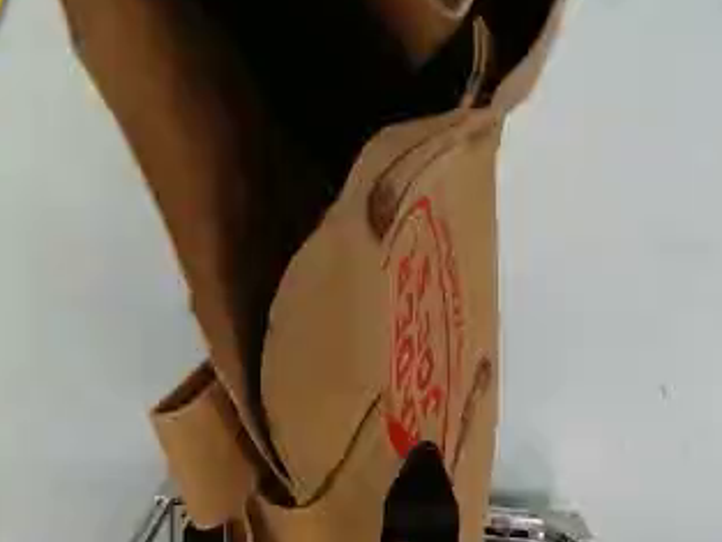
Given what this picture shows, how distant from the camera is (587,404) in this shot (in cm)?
71.8

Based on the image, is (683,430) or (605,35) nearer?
(605,35)

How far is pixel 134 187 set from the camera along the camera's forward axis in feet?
2.20

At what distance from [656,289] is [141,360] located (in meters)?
0.66

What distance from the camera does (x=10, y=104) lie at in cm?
65.6

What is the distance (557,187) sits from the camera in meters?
0.66

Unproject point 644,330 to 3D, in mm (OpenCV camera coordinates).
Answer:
(363, 78, 695)

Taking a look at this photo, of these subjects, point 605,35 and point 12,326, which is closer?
point 605,35

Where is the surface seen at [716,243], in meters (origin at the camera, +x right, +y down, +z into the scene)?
(0.431, -0.032, 0.669)

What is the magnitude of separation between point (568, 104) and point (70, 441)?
2.536 feet

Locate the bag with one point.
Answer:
(448, 254)

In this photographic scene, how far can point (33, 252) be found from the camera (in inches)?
27.25

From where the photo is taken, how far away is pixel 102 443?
74.4 centimetres

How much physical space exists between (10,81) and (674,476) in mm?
979

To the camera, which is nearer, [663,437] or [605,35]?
[605,35]

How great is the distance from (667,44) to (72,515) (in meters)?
0.98

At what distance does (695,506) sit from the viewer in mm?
744

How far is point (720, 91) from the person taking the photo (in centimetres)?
63.2
